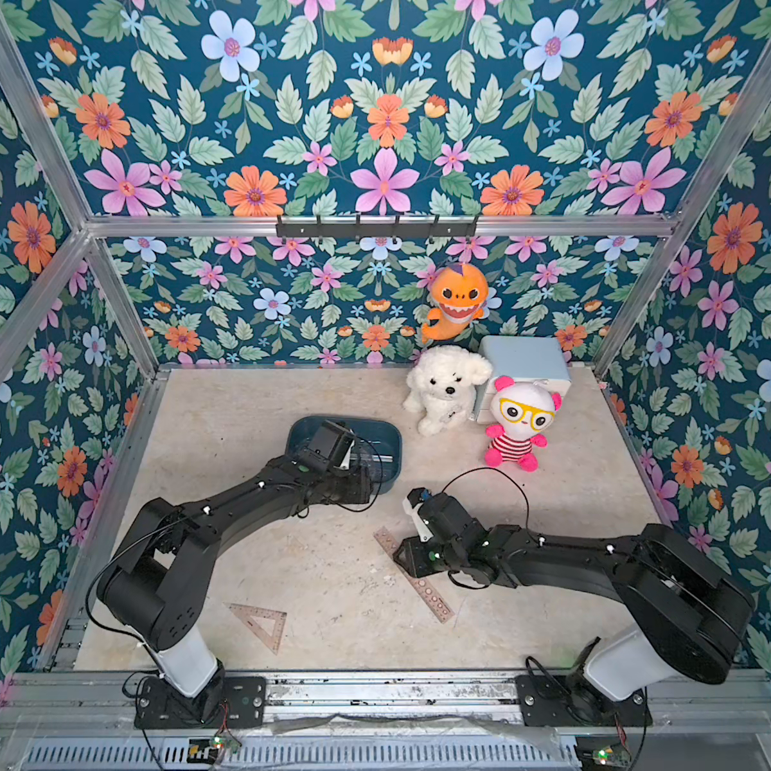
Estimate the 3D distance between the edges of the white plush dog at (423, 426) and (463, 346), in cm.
21.0
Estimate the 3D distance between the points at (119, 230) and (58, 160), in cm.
14.6
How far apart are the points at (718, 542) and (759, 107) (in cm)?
75.8
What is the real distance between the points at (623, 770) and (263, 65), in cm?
120.8
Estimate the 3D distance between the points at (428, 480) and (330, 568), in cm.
29.0
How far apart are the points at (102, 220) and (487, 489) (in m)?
0.972
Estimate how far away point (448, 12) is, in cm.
69.6
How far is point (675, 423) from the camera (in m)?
0.998
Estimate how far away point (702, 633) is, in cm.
44.4
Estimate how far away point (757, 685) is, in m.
0.789
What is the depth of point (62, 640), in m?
0.836
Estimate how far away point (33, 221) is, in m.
0.833
